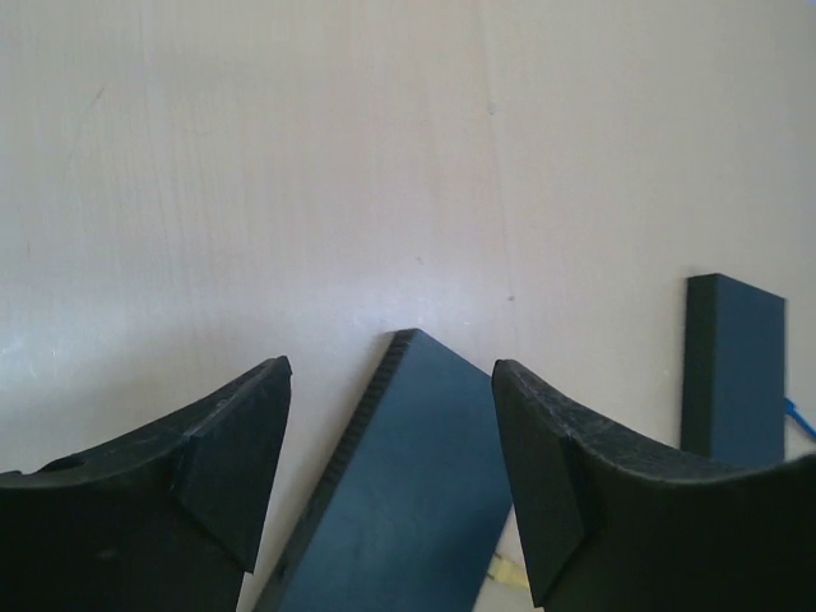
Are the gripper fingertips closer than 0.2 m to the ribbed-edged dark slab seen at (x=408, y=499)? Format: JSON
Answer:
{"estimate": true}
